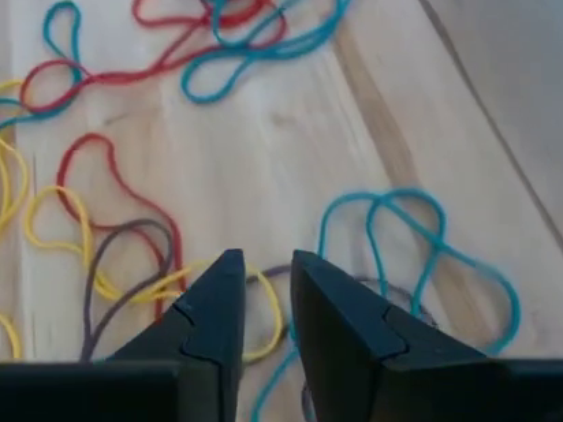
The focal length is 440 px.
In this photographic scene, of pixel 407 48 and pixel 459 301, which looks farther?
pixel 407 48

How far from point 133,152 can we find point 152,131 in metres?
0.014

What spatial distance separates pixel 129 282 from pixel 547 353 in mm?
159

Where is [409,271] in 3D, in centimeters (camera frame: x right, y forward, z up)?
(4.7, 17.2, -2.2)

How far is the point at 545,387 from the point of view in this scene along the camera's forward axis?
38mm

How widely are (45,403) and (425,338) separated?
0.053 m

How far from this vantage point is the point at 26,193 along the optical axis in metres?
0.219

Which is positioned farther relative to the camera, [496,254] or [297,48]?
[297,48]

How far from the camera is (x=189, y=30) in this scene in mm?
227

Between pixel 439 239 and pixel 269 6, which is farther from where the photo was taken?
pixel 269 6

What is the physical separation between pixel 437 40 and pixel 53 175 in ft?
0.641

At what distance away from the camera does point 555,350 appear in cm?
15.6

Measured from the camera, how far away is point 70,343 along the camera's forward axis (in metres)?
0.190

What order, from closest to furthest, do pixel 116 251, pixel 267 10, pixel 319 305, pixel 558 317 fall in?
pixel 319 305
pixel 558 317
pixel 116 251
pixel 267 10

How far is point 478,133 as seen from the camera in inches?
7.20

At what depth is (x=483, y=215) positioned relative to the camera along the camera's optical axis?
17.3 centimetres

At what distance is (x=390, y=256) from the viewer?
175 mm

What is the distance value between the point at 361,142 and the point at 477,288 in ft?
0.234

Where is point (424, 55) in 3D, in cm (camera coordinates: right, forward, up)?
(6.1, 19.8, 6.8)

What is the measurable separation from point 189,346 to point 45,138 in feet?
0.694

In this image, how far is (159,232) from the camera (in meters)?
0.198

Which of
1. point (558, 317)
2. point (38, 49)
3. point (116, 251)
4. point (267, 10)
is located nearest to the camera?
point (558, 317)

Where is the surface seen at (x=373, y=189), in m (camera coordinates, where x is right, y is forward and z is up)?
(0.036, 0.185, 0.009)
